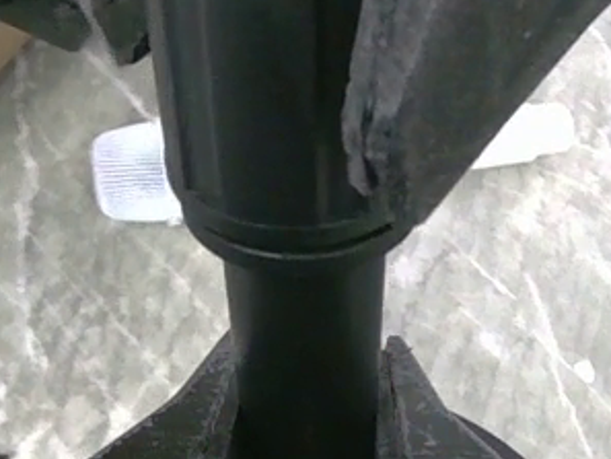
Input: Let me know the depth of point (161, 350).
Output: 41 cm.
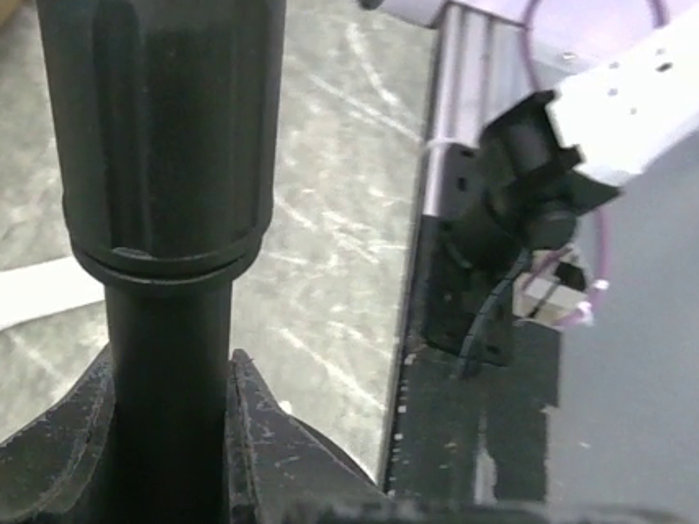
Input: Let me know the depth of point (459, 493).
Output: 50 cm.
